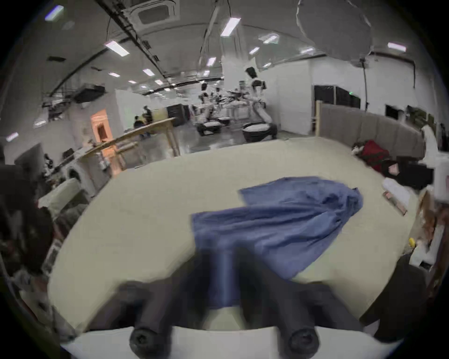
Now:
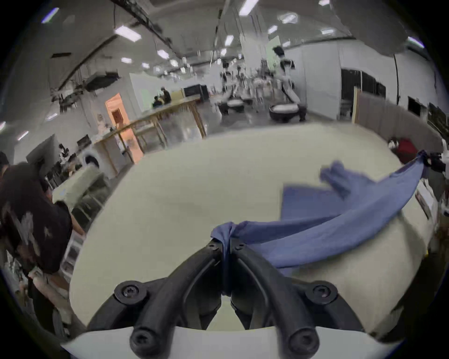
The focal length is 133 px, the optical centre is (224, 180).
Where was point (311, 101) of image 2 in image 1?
[284, 120]
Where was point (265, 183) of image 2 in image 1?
[206, 195]
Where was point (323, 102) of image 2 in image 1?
[296, 119]
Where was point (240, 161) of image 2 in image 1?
[192, 177]
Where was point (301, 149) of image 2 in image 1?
[251, 164]
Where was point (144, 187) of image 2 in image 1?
[113, 200]
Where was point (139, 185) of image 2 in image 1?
[110, 198]
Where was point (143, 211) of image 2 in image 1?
[109, 219]
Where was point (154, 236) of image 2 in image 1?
[113, 237]
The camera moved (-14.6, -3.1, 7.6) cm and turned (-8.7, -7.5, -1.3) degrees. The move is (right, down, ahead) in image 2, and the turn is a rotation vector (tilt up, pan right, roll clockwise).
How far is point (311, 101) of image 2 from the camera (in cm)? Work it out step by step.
Same point in image 1: (284, 120)
Lens distortion: too large to triangulate
Estimated depth ≈ 233.8 cm
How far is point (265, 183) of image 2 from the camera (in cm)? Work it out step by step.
Same point in image 1: (206, 195)
Lens distortion: small
Without the rotation = (206, 195) rotated by (8.7, 7.5, 1.3) degrees = (223, 174)
Shift in x = 223 - 265 = -42 px
Pixels from centre = 223 - 224 = -1 px
Depth = (focal length × move right - pixels from centre × move ahead) / shift = (133 × (-14.6) - (-1) × 7.6) / (-42) = (-1941.8 - (-7.6)) / (-42) = -1934.2 / (-42) = 46.1 cm
